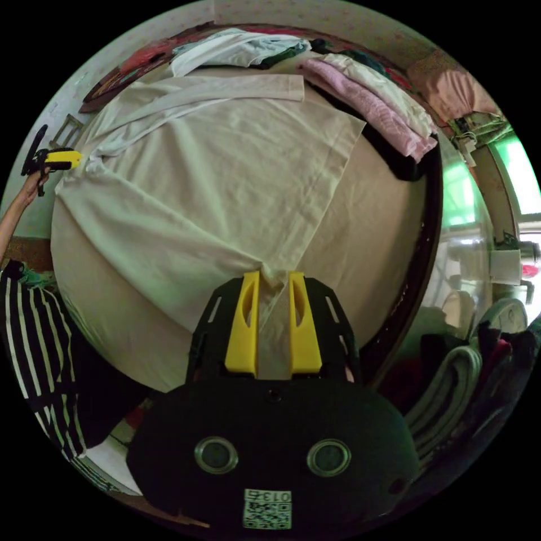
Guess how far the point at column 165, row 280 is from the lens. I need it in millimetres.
200 mm.
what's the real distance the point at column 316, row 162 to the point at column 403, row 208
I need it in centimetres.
18.6 cm.
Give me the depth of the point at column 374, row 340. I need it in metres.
0.229 m.
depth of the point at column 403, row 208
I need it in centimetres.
22.2 cm.
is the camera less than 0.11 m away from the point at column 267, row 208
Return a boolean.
False
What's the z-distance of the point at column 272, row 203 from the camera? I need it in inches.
8.0 in.
